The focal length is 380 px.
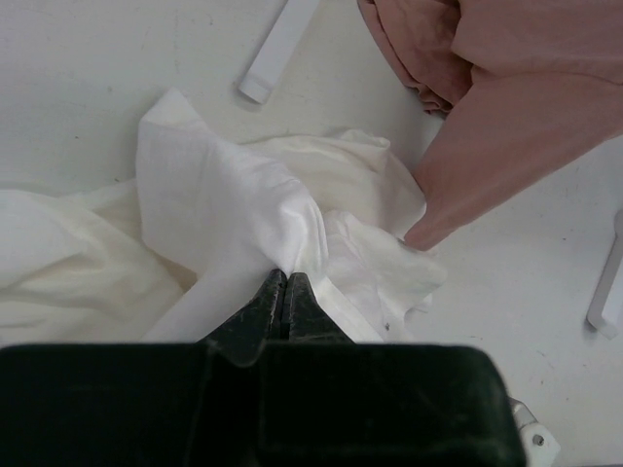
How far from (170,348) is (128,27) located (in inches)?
15.83

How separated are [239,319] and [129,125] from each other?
30.8cm

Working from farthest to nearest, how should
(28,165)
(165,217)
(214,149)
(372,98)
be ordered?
(372,98)
(28,165)
(165,217)
(214,149)

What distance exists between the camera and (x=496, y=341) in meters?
0.469

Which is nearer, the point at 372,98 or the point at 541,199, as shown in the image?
the point at 372,98

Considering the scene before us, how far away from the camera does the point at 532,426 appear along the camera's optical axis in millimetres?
217

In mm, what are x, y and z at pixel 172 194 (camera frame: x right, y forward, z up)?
(-93, 270, 31)

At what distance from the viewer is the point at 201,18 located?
37.3 cm

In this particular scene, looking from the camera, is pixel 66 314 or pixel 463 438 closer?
pixel 463 438

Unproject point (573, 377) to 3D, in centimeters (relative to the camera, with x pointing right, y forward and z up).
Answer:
(36.5, 51.1, -18.9)

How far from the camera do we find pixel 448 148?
384 millimetres

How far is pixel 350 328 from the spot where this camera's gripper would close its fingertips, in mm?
38

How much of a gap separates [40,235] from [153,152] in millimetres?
124

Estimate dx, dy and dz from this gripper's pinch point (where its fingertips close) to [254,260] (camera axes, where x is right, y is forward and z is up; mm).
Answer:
(-16, 18, 7)

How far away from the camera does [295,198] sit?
172 millimetres

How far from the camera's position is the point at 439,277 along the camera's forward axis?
14.61 inches

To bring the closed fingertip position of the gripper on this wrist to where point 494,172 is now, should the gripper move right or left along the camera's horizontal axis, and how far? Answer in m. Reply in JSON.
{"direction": "right", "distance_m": 0.156}

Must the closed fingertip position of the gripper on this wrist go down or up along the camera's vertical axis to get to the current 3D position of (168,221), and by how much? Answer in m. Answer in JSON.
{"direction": "up", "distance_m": 0.029}

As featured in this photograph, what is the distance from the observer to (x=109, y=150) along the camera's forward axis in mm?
333

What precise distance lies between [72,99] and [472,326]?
0.481m

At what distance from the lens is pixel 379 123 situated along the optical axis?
436mm

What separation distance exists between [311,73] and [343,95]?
0.140ft

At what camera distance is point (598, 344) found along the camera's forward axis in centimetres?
53.3

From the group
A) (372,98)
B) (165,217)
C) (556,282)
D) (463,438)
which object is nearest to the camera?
(463,438)

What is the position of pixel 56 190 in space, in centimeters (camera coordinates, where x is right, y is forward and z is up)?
(-20.7, 31.6, 3.9)

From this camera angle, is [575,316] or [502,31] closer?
[502,31]
